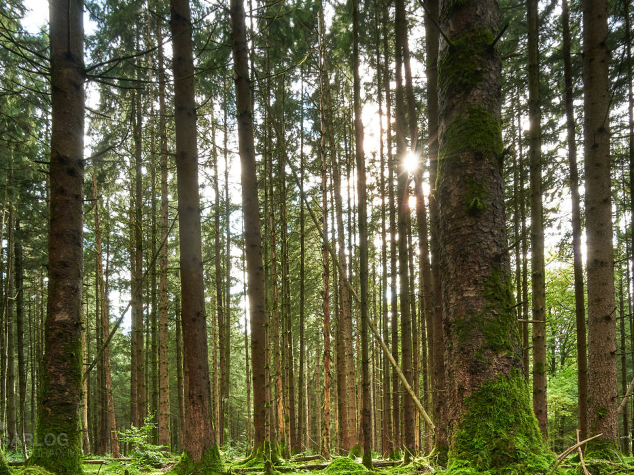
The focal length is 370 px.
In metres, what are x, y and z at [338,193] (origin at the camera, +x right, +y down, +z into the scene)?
(0.67, -1.34, 11.43)

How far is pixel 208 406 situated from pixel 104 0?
8675 millimetres

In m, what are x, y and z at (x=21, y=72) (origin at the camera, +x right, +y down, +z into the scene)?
(-7.46, -4.20, 9.99)

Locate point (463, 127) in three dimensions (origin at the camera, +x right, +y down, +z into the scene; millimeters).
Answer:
(1065, -802, 2643)

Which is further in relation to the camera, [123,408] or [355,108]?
[123,408]

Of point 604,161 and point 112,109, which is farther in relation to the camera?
point 112,109

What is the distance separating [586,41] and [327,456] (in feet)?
35.3

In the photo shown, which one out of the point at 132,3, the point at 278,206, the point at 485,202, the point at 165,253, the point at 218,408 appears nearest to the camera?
the point at 485,202

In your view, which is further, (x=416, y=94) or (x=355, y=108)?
(x=416, y=94)

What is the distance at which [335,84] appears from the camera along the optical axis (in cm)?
1344

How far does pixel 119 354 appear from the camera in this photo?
1209 inches

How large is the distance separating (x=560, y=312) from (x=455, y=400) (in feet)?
64.8

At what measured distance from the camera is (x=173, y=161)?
12.7 m

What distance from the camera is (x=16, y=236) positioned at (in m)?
14.3

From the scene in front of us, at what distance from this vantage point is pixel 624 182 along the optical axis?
8944mm

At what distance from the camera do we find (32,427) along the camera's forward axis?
24060mm

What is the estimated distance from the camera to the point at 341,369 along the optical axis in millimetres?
11209

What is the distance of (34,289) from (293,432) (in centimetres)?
1370

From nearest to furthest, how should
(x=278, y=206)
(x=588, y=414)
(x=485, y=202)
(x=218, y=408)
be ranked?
(x=485, y=202) < (x=588, y=414) < (x=278, y=206) < (x=218, y=408)

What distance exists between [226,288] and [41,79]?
27.6 ft

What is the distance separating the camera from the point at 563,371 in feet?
58.7

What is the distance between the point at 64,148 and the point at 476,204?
4.53 meters

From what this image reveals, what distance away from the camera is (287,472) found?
237 inches
